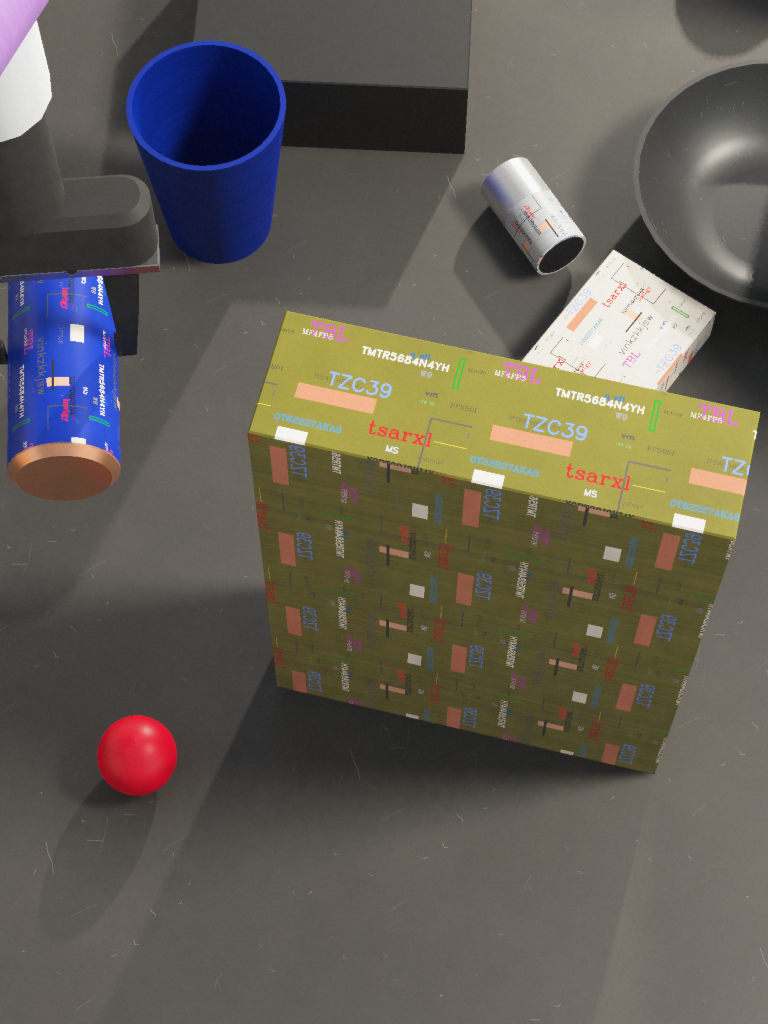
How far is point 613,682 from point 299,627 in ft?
0.503

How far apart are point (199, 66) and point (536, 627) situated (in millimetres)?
399

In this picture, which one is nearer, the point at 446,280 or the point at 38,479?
the point at 38,479

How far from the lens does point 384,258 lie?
123.3cm

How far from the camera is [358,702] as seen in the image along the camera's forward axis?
3.635 ft

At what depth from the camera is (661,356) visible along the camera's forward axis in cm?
117.4

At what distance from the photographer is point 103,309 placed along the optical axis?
104.0cm

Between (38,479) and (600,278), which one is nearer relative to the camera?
(38,479)

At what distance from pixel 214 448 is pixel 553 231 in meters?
0.225

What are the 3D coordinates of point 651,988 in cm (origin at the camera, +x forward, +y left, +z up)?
(104.8, -13.0, -23.2)

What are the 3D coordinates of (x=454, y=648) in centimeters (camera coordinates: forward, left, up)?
(101.3, -3.3, -6.4)

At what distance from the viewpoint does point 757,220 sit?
1.240 meters

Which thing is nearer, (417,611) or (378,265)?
(417,611)

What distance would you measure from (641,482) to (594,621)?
4.30 inches

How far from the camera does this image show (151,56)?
129.6cm

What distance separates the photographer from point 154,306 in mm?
1218

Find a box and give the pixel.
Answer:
(626,328)

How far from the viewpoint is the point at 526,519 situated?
874 mm
